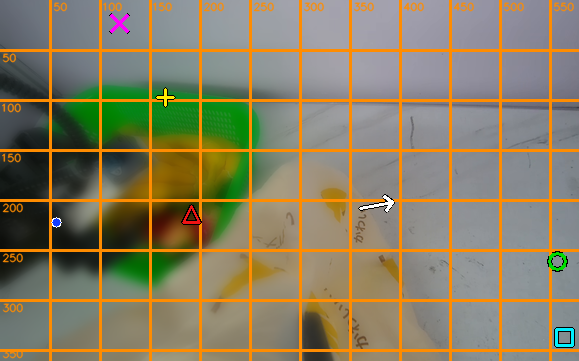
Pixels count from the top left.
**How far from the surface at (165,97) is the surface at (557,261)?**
about 61.4 centimetres

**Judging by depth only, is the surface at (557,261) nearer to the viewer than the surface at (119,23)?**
yes

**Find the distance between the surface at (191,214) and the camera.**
about 39.4 centimetres

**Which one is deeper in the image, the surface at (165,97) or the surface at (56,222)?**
the surface at (165,97)

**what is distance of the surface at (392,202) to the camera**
about 37.9 centimetres

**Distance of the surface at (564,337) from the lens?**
about 27.5 centimetres

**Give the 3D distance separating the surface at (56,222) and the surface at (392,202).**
about 39.4 centimetres

